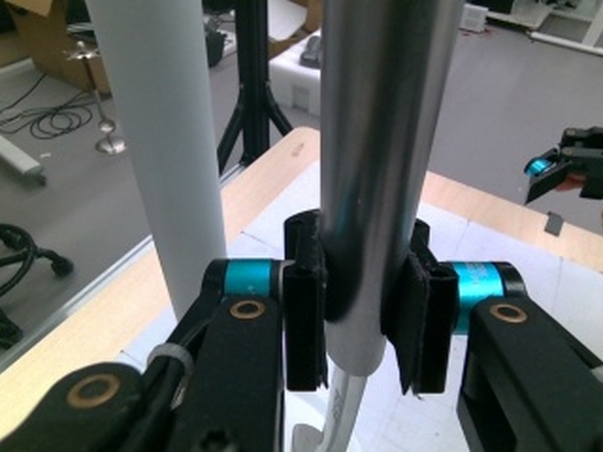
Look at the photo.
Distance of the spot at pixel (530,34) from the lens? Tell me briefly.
Roughly 2.95 meters.
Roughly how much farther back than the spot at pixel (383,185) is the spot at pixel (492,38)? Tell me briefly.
Around 2.81 meters, I think.
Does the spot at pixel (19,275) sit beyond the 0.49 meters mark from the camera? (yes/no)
Yes.
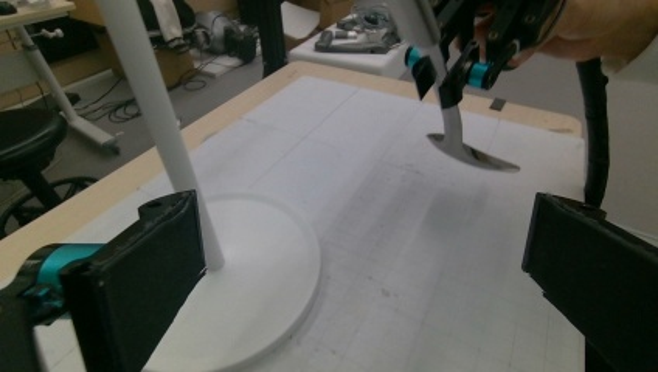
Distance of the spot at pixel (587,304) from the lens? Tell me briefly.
Roughly 0.07 meters.
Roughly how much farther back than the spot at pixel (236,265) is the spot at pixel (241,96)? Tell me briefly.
Around 0.34 meters, I think.
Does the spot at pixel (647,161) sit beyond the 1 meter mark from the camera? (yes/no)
Yes.
